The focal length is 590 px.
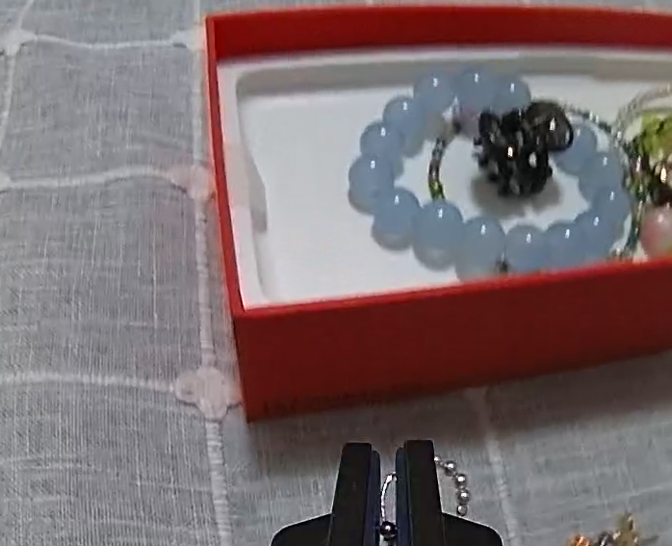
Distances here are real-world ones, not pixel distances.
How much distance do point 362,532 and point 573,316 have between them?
91 mm

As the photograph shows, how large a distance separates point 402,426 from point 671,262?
3.19 inches

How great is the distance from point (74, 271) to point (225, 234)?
7.4cm

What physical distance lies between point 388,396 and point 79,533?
0.088 metres

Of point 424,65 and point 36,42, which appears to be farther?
point 36,42

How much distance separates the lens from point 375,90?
19.5cm

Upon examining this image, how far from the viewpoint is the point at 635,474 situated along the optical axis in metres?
0.177

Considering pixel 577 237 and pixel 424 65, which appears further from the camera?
pixel 424 65

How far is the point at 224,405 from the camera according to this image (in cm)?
18.2

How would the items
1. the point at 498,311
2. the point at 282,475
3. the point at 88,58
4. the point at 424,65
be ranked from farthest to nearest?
the point at 88,58 > the point at 424,65 > the point at 282,475 > the point at 498,311

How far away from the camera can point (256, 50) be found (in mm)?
190

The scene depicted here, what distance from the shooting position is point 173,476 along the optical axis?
0.169 m

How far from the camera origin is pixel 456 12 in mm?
191

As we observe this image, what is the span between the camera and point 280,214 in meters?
0.173

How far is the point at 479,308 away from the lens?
15.0 centimetres

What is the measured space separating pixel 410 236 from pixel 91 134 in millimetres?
123

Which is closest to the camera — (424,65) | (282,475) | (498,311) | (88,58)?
(498,311)

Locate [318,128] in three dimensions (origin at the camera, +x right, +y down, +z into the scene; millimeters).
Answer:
(-5, -39, 187)

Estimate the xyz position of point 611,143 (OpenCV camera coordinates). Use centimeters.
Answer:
(7.8, -3.7, 18.7)

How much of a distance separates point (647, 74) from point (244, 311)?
0.157 m

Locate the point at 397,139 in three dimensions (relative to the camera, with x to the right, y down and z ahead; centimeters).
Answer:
(1.6, -3.5, 18.2)

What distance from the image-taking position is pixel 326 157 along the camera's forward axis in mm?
182

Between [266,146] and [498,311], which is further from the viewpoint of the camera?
[266,146]
